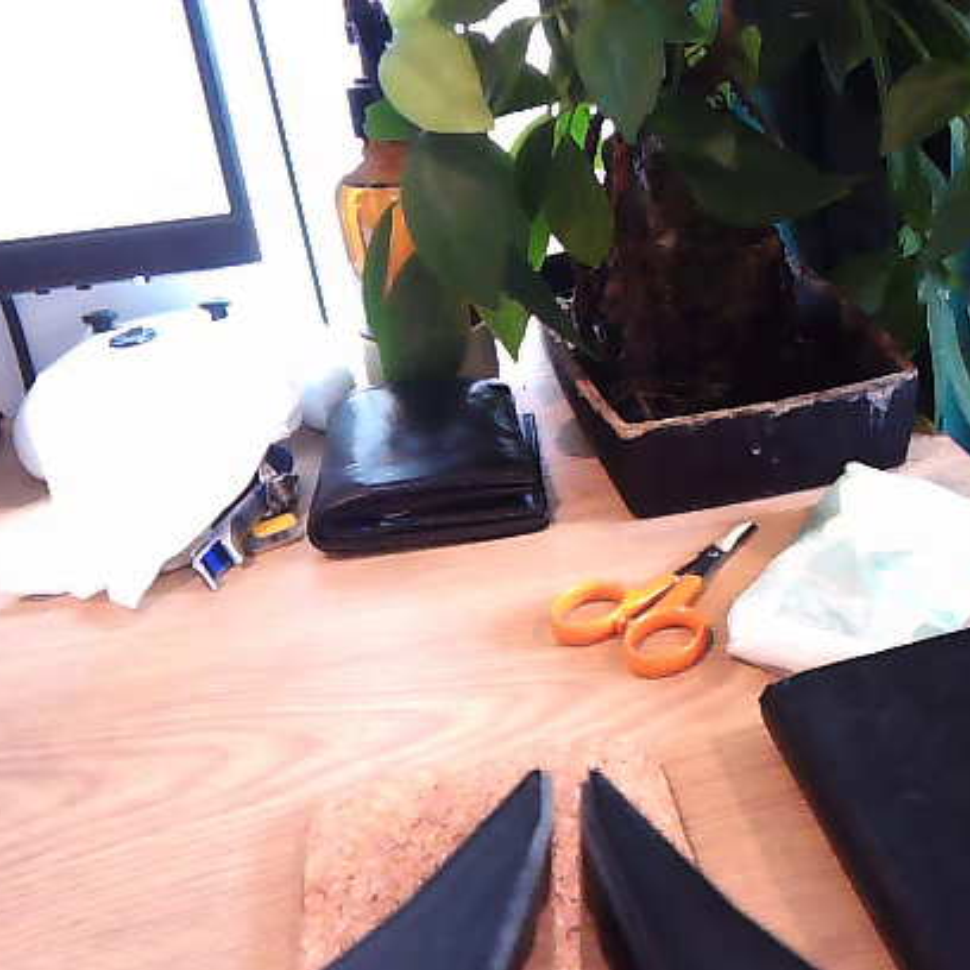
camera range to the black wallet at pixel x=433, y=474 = 17 inches
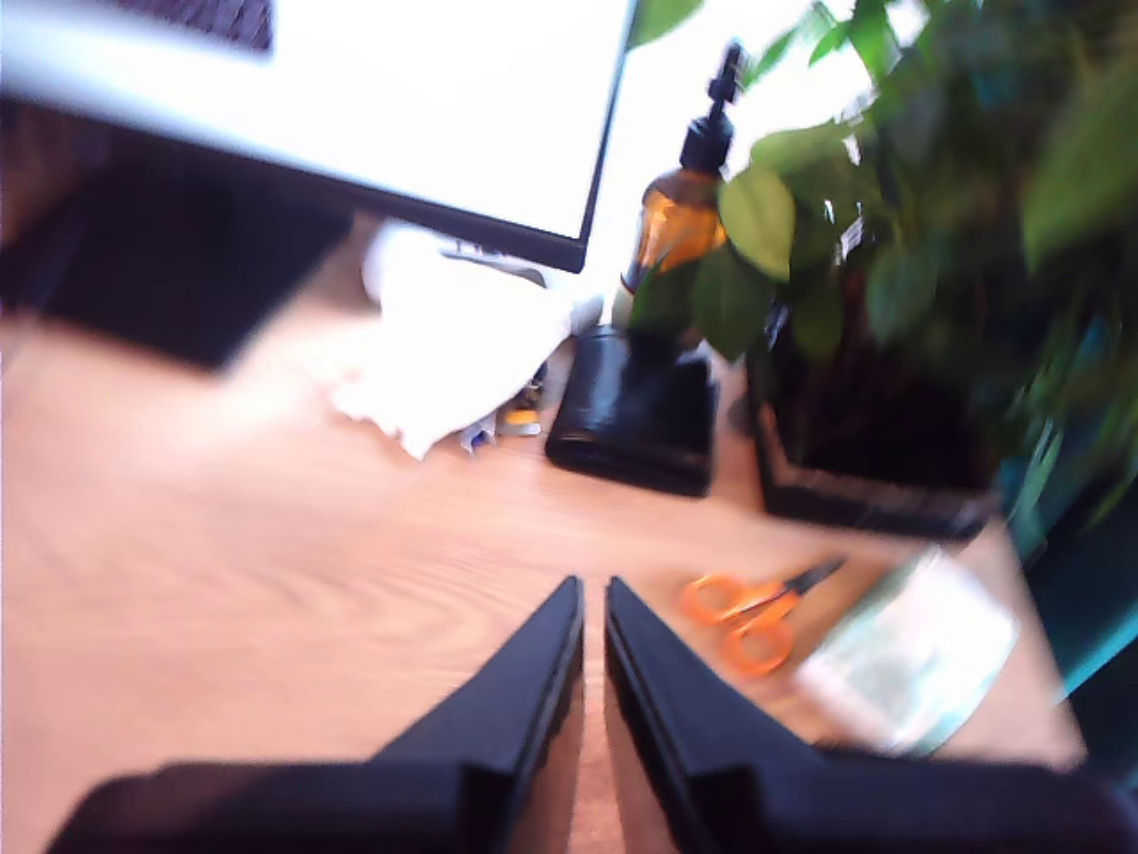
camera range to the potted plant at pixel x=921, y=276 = 13 inches
